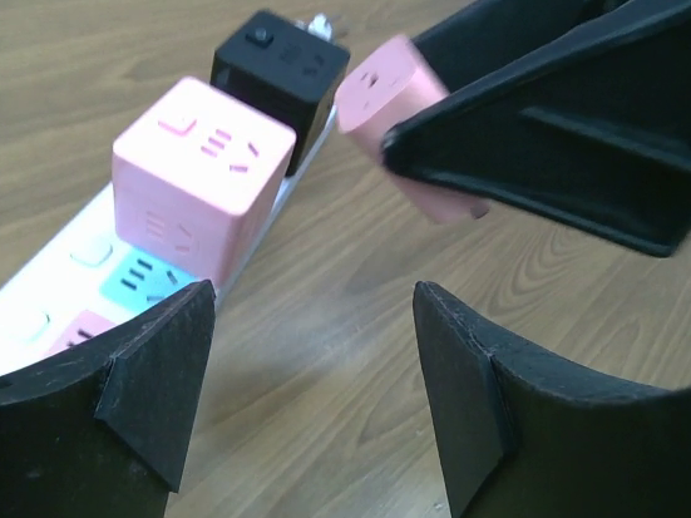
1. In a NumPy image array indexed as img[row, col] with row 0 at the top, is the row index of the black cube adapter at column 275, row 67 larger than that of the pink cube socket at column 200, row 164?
no
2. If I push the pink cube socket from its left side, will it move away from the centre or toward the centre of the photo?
toward the centre
